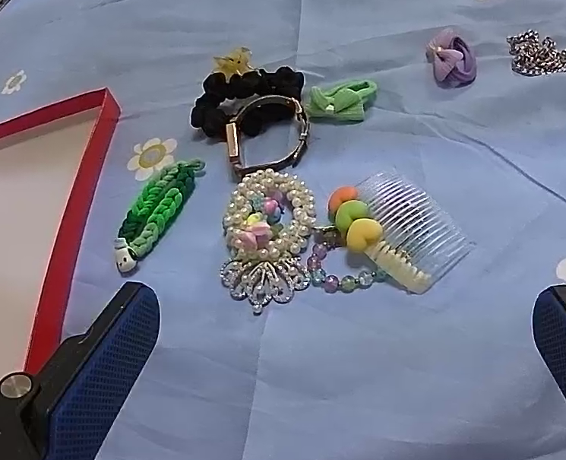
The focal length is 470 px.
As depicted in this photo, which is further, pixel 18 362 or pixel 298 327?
pixel 18 362

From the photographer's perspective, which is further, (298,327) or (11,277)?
(11,277)

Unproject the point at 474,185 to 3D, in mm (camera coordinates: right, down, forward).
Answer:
(111, -24, 256)

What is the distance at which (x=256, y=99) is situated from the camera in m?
0.33

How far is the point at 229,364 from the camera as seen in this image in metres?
0.24

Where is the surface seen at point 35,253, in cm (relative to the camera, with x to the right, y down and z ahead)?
(-19.8, 2.5, 33.7)

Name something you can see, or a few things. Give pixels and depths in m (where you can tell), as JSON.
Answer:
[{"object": "silver chain", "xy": [542, 56]}, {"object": "green clip", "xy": [341, 98], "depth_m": 0.313}, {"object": "clear comb", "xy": [413, 230]}, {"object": "purple bow", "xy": [453, 60], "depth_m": 0.301}, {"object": "black scrunchie", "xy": [227, 93], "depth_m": 0.349}, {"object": "green braided band", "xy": [159, 210]}]

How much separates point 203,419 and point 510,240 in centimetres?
18.5

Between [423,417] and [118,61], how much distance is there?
0.45 m

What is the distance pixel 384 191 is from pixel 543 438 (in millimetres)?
166

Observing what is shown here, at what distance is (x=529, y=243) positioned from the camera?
223 millimetres

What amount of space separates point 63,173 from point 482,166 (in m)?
0.34

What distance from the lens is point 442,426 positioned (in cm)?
18.5

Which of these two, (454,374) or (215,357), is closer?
(454,374)

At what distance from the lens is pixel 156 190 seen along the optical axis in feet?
1.04

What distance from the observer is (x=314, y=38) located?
0.38m

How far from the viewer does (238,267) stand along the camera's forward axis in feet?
0.89

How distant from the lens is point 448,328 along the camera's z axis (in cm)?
21.6
